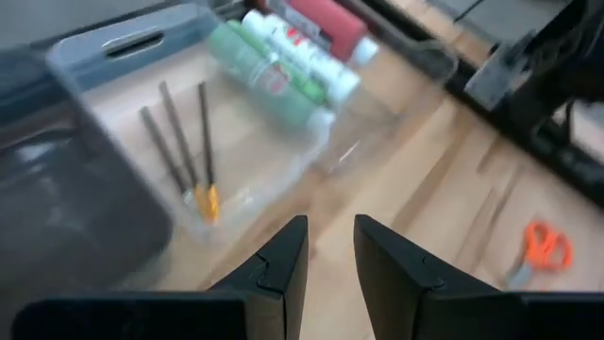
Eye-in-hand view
Q: distance gripper fingertips→the red-handled scissors at (550,251)?
A: About 14.2 inches straight-line.
